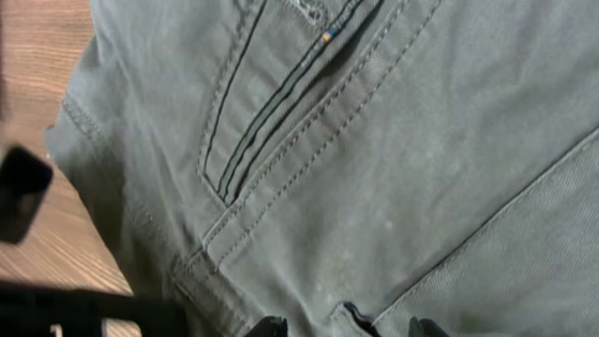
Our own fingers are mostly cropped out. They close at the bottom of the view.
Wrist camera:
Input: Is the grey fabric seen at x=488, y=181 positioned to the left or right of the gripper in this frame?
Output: Right.
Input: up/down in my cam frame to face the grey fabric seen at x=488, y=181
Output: Up.
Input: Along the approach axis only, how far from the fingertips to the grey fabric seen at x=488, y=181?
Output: 4.9 centimetres.
